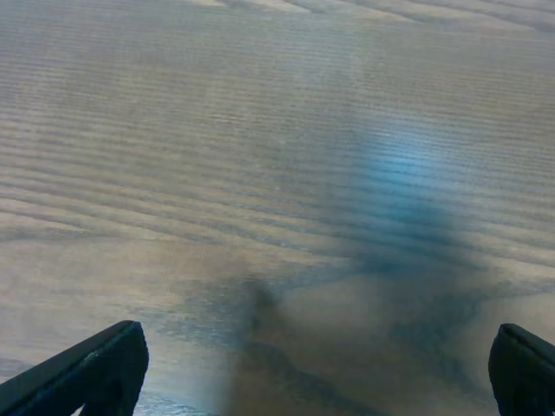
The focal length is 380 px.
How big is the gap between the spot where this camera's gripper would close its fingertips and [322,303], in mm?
82

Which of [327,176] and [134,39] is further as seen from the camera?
[134,39]

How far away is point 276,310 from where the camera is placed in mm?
175

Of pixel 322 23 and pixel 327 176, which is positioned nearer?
pixel 327 176

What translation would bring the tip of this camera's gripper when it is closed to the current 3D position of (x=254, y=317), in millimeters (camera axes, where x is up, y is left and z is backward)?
(-16, 19, -80)

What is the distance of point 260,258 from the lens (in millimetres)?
187

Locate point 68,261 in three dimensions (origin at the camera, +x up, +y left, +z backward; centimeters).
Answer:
(-2.6, 10.2, -19.4)

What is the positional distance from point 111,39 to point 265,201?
16.5cm

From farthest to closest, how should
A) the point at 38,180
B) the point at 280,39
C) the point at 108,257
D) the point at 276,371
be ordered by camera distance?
1. the point at 280,39
2. the point at 38,180
3. the point at 108,257
4. the point at 276,371

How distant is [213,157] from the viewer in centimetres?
21.5

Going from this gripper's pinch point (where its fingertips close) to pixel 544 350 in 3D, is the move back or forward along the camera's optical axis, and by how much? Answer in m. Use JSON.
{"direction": "back", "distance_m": 0.024}

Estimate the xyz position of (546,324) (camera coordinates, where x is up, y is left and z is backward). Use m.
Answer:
(-0.054, -0.124, -0.161)

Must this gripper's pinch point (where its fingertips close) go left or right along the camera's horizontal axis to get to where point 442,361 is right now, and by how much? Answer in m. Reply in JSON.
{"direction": "right", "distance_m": 0.064}

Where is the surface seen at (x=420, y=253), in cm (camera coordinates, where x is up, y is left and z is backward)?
(-2.3, -7.1, -18.1)

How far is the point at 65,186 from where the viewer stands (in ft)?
0.701

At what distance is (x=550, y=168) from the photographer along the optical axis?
0.196 metres

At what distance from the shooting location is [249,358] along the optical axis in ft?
0.548

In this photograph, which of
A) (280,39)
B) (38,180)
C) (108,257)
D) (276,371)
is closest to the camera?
(276,371)

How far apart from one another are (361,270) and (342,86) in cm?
11.9

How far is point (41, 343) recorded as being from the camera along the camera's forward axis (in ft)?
0.583

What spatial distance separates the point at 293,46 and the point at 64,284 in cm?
19.3

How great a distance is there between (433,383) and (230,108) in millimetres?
182

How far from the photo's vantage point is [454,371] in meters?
0.156

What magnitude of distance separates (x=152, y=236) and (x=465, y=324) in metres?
0.158

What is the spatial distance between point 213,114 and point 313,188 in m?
0.078

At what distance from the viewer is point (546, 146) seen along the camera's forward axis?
0.663 ft

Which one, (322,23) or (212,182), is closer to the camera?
(212,182)
